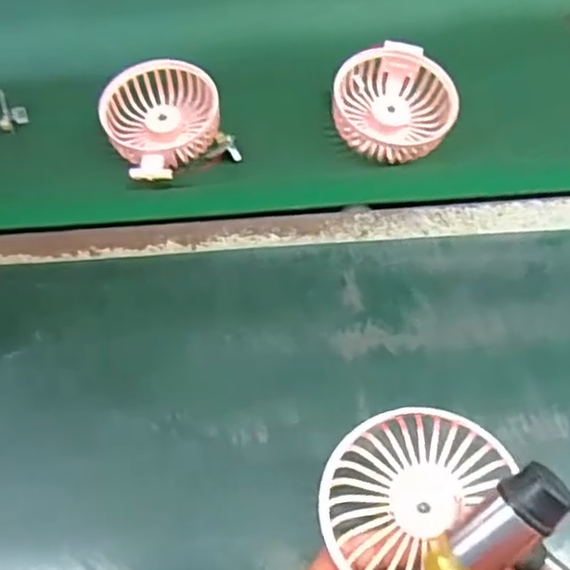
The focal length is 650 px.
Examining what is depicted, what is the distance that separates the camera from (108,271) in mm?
448

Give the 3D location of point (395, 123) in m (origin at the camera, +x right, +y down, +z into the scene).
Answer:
(0.083, -0.121, 0.496)

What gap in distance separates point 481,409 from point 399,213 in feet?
0.492

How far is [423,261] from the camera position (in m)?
0.440

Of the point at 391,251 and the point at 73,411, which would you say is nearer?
the point at 73,411

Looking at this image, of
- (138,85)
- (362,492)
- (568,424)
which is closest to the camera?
(362,492)

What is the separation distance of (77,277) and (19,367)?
0.240 ft

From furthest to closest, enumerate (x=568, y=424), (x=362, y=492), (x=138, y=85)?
(x=138, y=85)
(x=568, y=424)
(x=362, y=492)

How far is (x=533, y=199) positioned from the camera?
0.470 meters

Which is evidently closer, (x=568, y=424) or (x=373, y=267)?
(x=568, y=424)

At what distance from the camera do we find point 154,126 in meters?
0.500

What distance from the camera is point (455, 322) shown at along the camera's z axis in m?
0.418

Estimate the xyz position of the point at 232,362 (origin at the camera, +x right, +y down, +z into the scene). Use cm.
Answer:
(-3.4, 5.0, 41.3)

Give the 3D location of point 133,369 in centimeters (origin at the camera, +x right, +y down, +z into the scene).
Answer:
(-9.8, 5.4, 41.1)

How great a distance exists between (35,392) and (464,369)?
0.268 m

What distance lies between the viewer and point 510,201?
18.52 inches

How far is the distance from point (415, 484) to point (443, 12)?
515 millimetres

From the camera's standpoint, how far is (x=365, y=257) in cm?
44.4

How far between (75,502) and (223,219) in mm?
215

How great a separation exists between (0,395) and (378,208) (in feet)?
0.938

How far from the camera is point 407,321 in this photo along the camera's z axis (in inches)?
16.57

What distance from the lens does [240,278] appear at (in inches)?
17.43

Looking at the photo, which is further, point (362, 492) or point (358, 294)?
point (358, 294)
